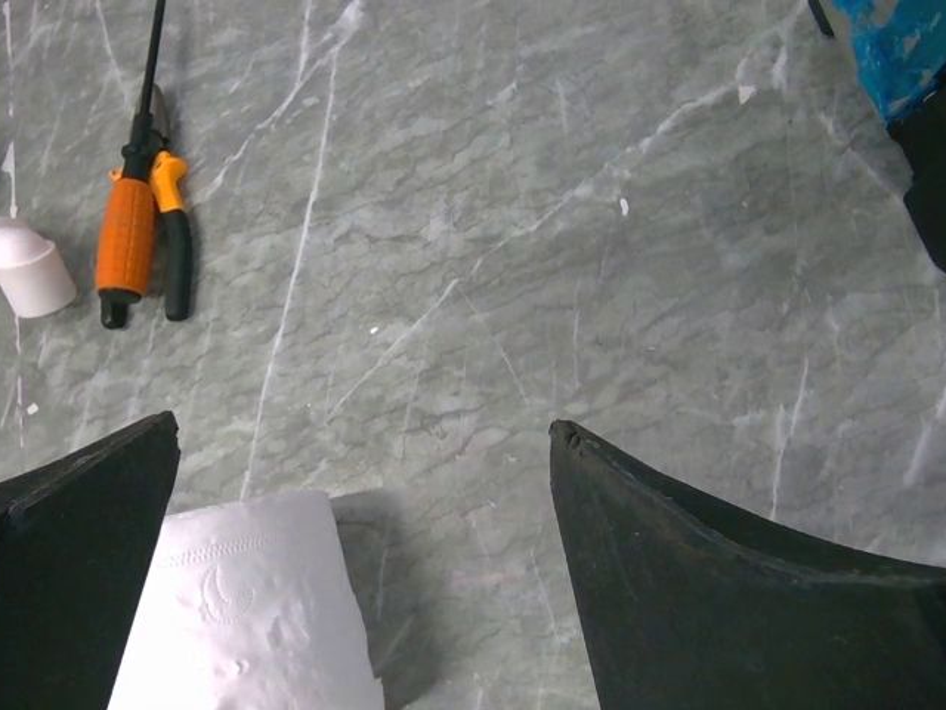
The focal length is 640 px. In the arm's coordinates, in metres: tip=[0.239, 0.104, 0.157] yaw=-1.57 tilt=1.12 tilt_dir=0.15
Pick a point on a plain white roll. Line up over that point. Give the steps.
Plain white roll: at (247, 642)
Spot straight below the gripper: (471, 466)
Error right in the image ≈ -0.056 m
Error up in the image ≈ -0.059 m
Image right, in the arm's axes = (cos(yaw), sin(yaw)) = (cos(-1.57), sin(-1.57)) = (0.001, -1.000)
Image up, in the arm's axes = (-sin(yaw), cos(yaw)) = (1.000, 0.001)
Move = error right * image right + error up * image up = -0.056 * (0.001, -1.000) + (-0.059) * (1.000, 0.001) = (-0.059, 0.056) m
New position = tip + move = (0.239, 0.104) + (-0.059, 0.056) = (0.180, 0.160) m
Distance to move = sqrt((-0.059)^2 + 0.056^2) = 0.081 m
Already lined up (within 0.02 m)? 0.081 >= 0.02, so no
